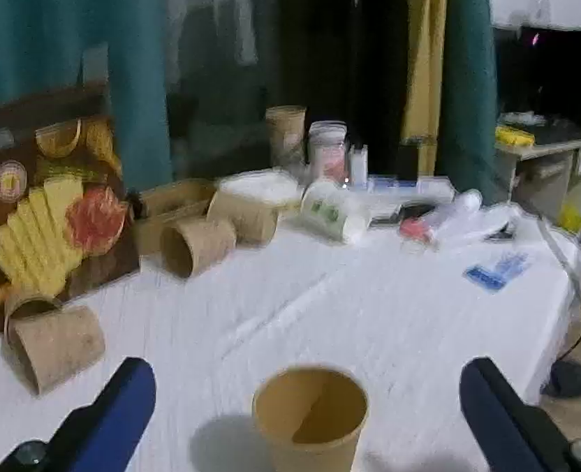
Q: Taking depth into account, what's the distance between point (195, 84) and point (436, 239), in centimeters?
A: 107.8cm.
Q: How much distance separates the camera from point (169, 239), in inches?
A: 21.5in.
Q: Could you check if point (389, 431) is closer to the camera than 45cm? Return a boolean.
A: True
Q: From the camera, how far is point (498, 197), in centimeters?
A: 125.5cm.
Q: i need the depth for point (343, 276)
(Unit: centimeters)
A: 52.9cm.
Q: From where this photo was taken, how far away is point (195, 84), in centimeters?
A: 136.7cm.
